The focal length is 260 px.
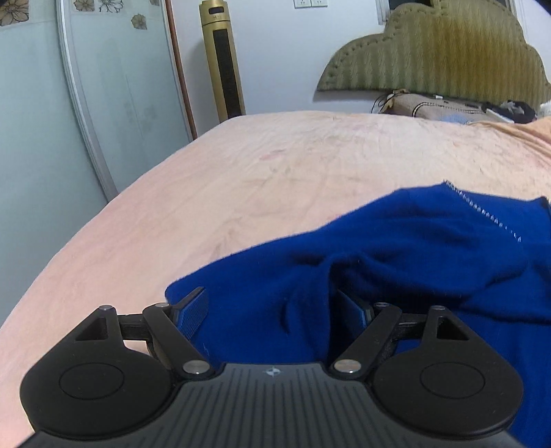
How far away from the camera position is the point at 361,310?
0.334ft

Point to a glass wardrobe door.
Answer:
(114,96)

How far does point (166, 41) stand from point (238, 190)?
1.274 m

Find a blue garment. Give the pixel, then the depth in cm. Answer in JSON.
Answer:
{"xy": [396, 262], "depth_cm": 15.5}

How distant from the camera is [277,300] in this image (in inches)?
5.86

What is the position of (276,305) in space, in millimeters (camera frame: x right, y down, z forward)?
(1, 43, 147)

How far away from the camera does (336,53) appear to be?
3.467 ft

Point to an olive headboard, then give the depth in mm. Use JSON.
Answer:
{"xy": [437, 51], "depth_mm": 938}

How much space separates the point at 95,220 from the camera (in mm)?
296

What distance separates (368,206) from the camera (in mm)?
212

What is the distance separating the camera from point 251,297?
5.97 inches

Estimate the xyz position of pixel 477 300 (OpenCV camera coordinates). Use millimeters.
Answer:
(133, 46, 127)

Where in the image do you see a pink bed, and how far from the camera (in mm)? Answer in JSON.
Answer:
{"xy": [276, 165], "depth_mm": 358}

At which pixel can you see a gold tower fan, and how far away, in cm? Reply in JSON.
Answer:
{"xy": [224, 62], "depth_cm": 94.3}

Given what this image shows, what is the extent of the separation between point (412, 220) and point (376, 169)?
16.3 centimetres

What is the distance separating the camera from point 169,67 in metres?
1.065

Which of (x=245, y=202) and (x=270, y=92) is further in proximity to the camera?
(x=270, y=92)

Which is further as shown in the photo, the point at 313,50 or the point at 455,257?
the point at 313,50

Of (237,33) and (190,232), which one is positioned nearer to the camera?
(190,232)

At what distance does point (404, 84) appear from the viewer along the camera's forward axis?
1.099m

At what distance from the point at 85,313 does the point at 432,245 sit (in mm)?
289

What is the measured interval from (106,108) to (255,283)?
894 millimetres
